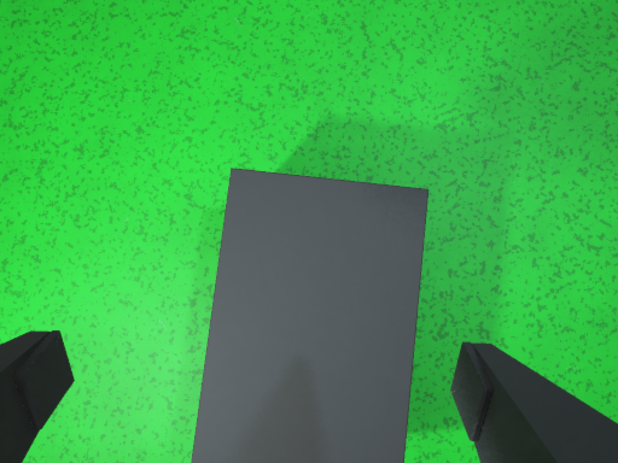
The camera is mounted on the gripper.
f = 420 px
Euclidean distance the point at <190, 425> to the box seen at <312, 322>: 14.1 centimeters
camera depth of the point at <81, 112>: 30.8 centimeters
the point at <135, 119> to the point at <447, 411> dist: 30.3 centimeters
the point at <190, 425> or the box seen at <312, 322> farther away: the point at <190, 425>
